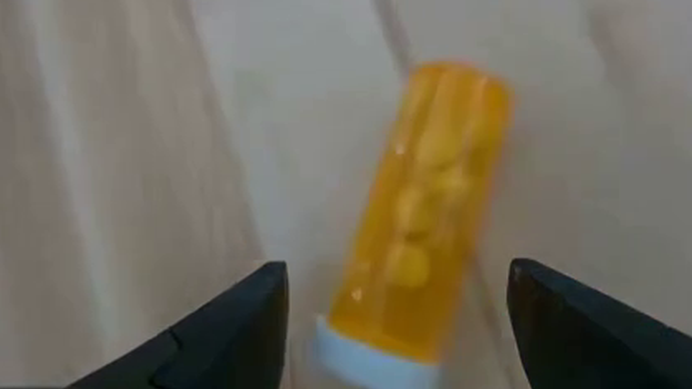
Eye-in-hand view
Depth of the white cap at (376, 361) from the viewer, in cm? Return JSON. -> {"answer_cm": 10.6}
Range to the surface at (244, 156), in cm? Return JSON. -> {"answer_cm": 12.7}
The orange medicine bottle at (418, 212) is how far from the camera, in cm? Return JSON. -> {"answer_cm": 11.0}
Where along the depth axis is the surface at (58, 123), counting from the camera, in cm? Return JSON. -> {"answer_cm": 13.6}
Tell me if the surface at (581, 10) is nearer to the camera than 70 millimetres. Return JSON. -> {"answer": false}
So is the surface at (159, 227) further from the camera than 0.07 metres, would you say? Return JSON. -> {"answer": true}
